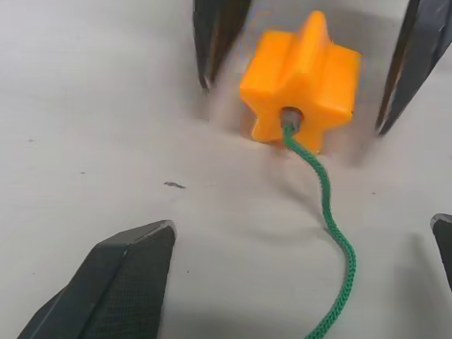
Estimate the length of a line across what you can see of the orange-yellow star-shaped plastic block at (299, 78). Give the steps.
Real size ≈ 3.1 cm
Endpoints: (247, 68), (355, 89)
Size in the image = √((355 - 247)² + (89 - 68)²) = 110 px
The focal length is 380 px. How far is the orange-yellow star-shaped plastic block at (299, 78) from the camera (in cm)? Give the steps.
Depth = focal length × real size / size in the image = 380 × 3.1 / 110 = 10.7 cm
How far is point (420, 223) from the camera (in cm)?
11.3
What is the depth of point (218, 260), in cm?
10.2
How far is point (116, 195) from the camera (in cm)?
10.8
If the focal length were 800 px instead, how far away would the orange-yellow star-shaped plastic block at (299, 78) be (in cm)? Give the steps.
Depth = focal length × real size / size in the image = 800 × 3.1 / 110 = 22.5 cm
